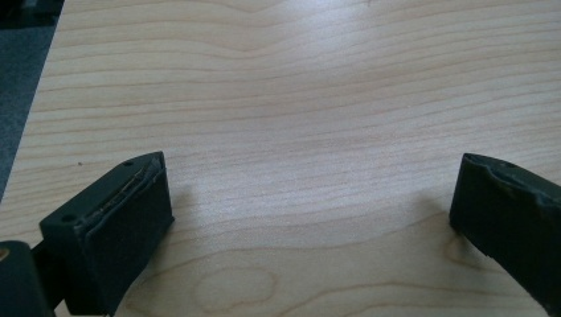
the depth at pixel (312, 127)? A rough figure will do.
The depth is 12 cm.
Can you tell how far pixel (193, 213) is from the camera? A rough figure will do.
It's about 10 cm away.
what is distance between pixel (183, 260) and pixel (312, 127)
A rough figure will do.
Somewhere around 7 cm.
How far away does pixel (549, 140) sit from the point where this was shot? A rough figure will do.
Approximately 12 cm.
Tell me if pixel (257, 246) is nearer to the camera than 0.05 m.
nope
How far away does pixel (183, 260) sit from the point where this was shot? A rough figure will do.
That's 9 cm.
